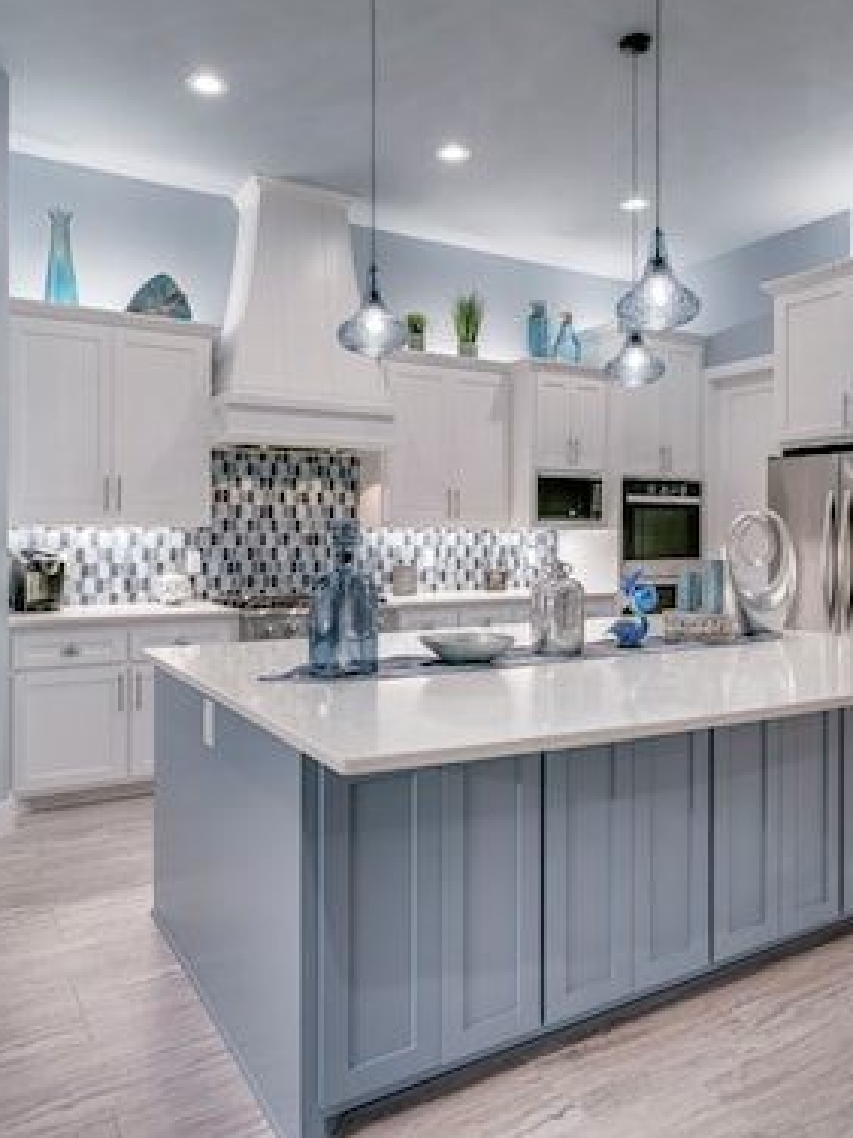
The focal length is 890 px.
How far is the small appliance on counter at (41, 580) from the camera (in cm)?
416.8
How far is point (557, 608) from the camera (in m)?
2.719
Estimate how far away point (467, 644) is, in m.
2.496
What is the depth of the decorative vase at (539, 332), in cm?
582.0
